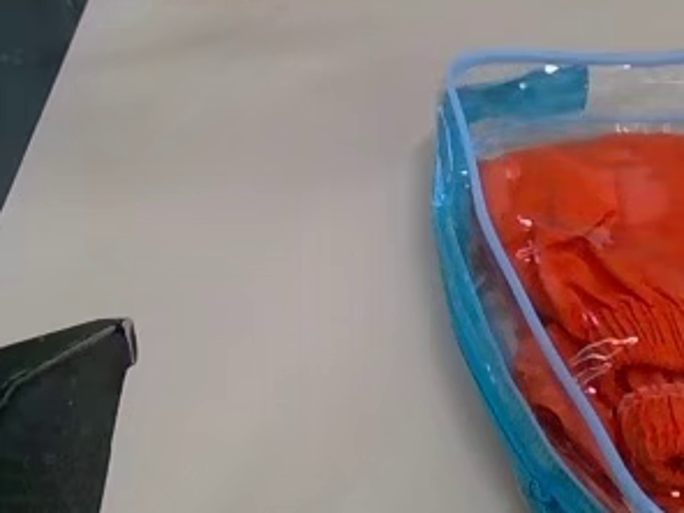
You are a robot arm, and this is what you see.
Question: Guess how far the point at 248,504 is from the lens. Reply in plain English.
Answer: The distance from the camera to the point at 248,504 is 25.1 centimetres.

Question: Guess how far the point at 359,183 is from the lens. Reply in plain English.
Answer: The distance from the camera to the point at 359,183 is 36.9 centimetres.

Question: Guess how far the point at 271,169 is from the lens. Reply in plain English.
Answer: The distance from the camera to the point at 271,169 is 37.9 centimetres.

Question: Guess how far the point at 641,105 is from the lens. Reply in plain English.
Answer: The distance from the camera to the point at 641,105 is 38.1 centimetres.

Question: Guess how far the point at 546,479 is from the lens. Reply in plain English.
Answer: The distance from the camera to the point at 546,479 is 23.0 centimetres.

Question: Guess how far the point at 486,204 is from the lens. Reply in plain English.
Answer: The distance from the camera to the point at 486,204 is 30.8 centimetres.

